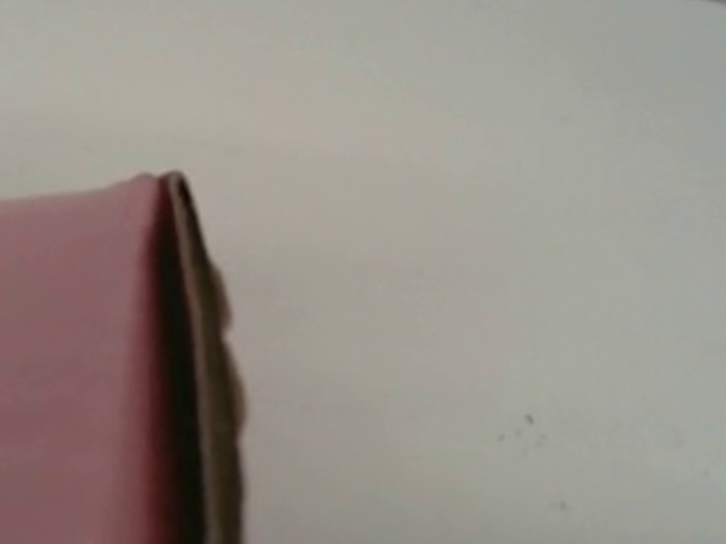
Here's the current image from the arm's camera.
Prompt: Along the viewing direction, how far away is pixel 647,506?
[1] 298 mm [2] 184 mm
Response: 1

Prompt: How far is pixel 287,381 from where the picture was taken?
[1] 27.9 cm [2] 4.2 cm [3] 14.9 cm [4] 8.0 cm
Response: 1

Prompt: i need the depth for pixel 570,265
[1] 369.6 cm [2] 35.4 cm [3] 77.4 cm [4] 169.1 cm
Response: 2

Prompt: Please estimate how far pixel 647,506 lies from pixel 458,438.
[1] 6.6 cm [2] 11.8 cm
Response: 1

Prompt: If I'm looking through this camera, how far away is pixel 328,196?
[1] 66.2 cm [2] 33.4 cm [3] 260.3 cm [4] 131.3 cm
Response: 2

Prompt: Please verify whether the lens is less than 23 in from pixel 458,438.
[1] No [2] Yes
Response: 2

